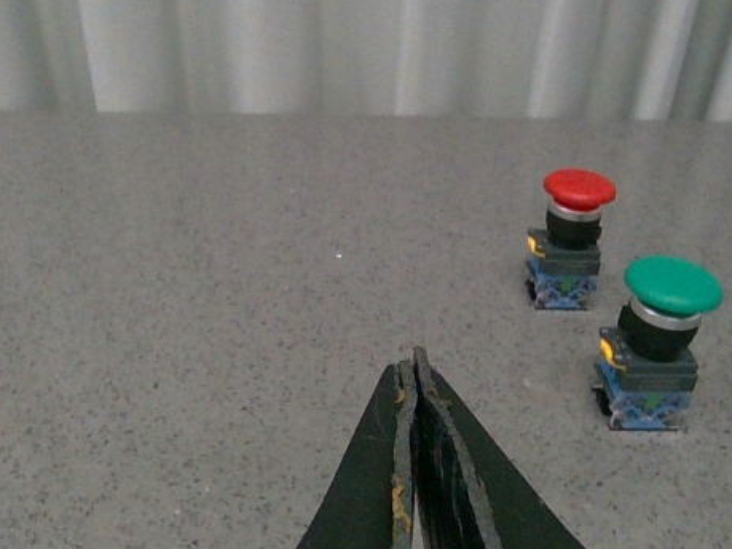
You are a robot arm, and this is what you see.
The red button seen at [576, 189] or the green-capped button seen at [672, 284], which one's closer?
the green-capped button

